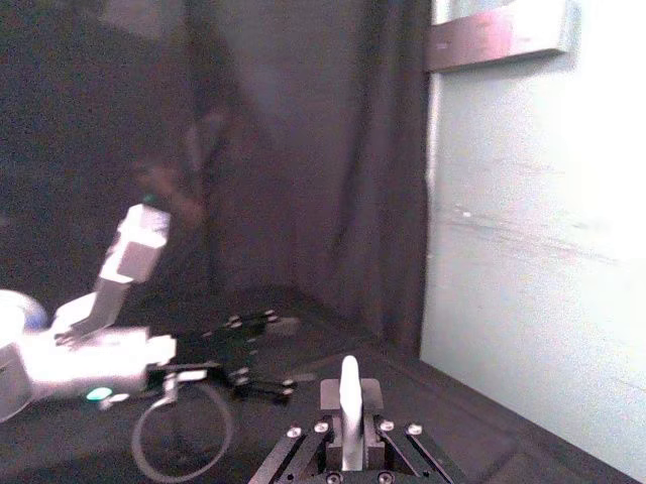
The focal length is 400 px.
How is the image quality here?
Grainy and somewhat blurry, with overexposed bright areas
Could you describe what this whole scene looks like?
A gripper points forward from the bottom of the view over a dark surface, with a white and black robot arm off to the left. Dark curtains hang behind, and a pale panel stands on the right with a reddish-brown and whitish bar near its top.
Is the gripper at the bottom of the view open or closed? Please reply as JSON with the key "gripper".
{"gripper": "closed"}
Compute the depth of the spot at (497,330) in camera coordinates. (in cm)
It's 81.4 cm away.
How much farther than the spot at (23,100) is the spot at (414,49) from the camera (cm)?
It's 20.1 cm deeper.
So how far away from us is the spot at (524,127) in this picture (cm)?
72.1 cm from the camera.
When you look at this picture and think about how far things are from the camera, which would you say is nearer, the point seen at (348,396) or the spot at (580,234)?
That's the point seen at (348,396).
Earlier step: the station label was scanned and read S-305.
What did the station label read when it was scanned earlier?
S-305
